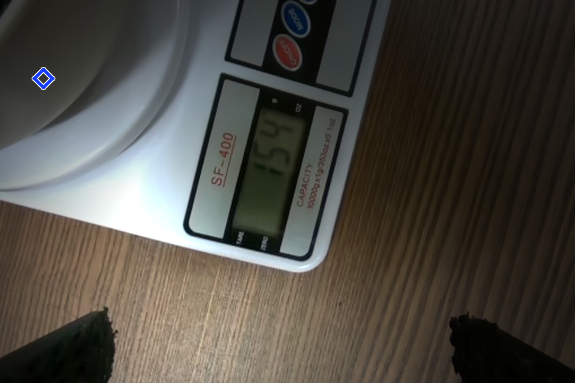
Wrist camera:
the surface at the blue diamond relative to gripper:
Left 58 mm; up 61 mm; forward 19 mm
